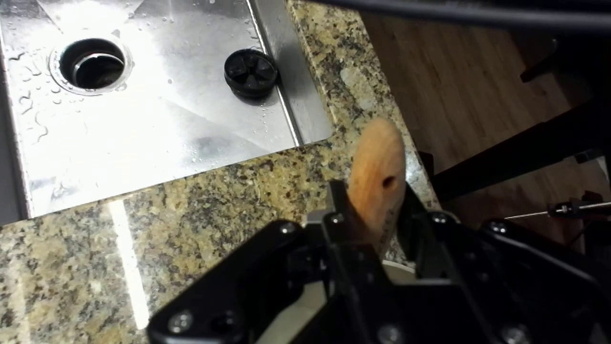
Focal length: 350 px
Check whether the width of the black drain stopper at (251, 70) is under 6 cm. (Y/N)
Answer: N
